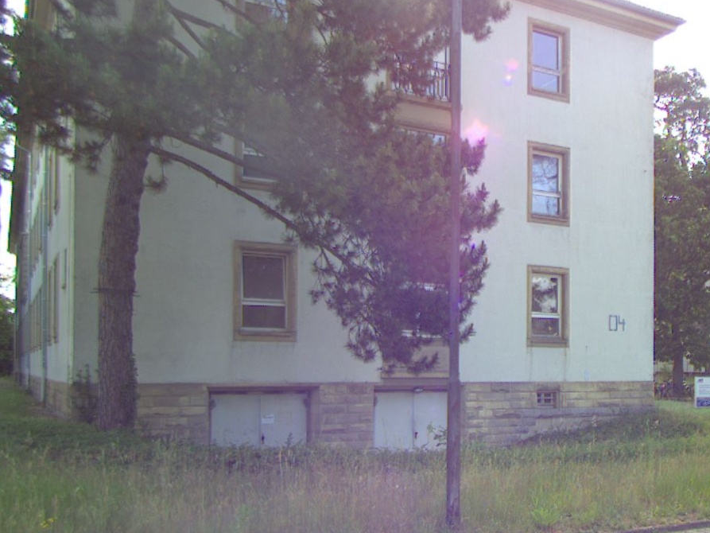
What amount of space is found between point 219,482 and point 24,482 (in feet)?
5.56

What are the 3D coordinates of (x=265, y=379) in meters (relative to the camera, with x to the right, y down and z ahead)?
(-2.11, 2.59, 18.88)

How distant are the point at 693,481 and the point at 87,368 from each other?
13353 millimetres

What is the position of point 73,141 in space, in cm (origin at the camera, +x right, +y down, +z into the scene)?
(-295, -124, 889)

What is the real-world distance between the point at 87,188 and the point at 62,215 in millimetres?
1560

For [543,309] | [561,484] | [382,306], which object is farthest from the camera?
[543,309]

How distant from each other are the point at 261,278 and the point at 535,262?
786cm

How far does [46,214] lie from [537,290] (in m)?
15.4

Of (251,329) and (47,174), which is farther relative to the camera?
(47,174)

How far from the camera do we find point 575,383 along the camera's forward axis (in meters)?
22.5

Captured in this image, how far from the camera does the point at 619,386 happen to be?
2322 cm

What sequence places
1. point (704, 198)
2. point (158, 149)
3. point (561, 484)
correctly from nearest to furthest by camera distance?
point (561, 484) → point (158, 149) → point (704, 198)

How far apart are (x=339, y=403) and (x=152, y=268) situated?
536 cm

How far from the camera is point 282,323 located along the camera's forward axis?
63.5ft

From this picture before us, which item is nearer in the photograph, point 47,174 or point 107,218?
point 107,218

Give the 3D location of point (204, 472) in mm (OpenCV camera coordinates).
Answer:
(-1642, 2183, 8686)

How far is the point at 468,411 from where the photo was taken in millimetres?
21033

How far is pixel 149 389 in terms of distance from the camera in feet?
58.4

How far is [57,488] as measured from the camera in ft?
23.1

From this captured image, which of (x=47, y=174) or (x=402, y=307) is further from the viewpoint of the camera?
(x=47, y=174)

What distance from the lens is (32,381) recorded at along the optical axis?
32243mm

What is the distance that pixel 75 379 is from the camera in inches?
679

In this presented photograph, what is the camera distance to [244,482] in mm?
7943
